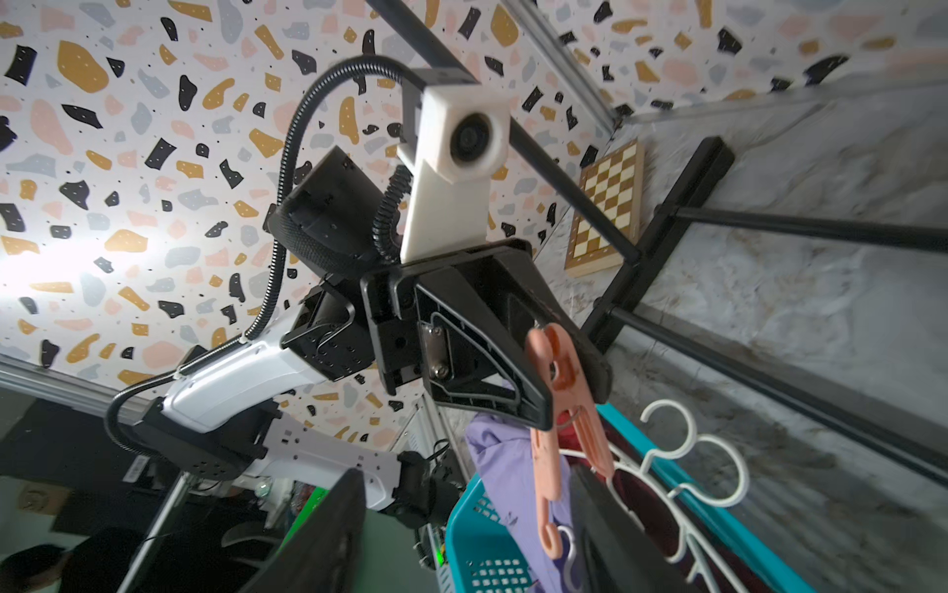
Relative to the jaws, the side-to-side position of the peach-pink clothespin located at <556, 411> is 3.1cm right.
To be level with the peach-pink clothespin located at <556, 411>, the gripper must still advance 2.7cm.
